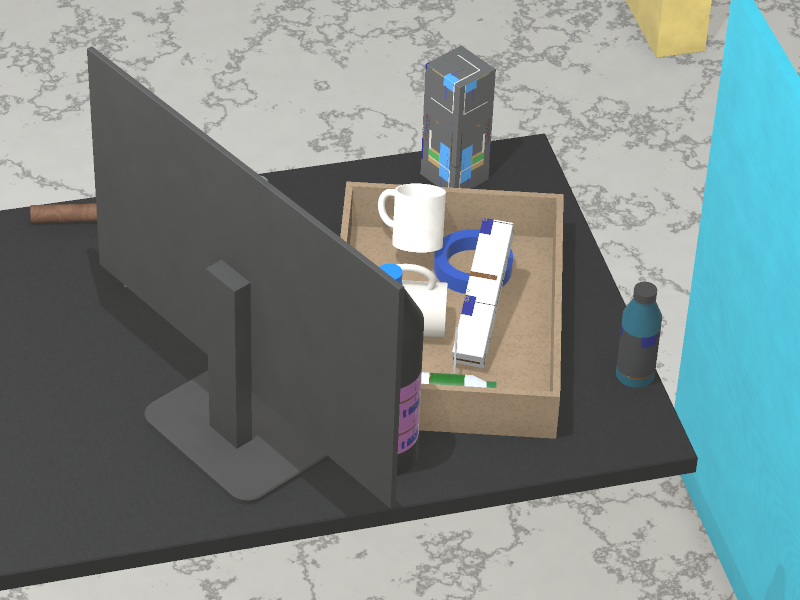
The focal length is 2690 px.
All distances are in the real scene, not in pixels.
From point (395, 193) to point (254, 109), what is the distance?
1.508 meters

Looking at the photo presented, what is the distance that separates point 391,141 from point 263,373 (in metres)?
1.781

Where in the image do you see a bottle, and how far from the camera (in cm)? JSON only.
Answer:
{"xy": [639, 337], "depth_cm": 347.8}

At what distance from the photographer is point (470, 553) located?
4.299m

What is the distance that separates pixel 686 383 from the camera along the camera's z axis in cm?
433.4

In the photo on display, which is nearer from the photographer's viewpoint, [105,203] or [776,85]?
[105,203]

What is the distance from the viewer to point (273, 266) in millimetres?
3192

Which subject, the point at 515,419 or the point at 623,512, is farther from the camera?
the point at 623,512

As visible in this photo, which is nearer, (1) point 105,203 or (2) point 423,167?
(1) point 105,203

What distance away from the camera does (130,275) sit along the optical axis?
11.455 ft

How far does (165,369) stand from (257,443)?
0.626 ft

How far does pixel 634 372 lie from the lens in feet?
11.549

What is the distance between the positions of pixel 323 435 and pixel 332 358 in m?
0.141

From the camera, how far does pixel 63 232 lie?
3732 millimetres

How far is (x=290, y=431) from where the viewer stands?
3.445m

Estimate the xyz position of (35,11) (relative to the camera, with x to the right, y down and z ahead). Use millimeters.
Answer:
(-722, -571, 5330)

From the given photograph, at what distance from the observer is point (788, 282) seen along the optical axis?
3.805 m

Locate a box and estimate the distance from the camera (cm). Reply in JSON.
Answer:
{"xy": [483, 292], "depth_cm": 355.3}

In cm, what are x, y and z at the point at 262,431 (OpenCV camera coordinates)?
(-17.6, 16.8, 344.4)
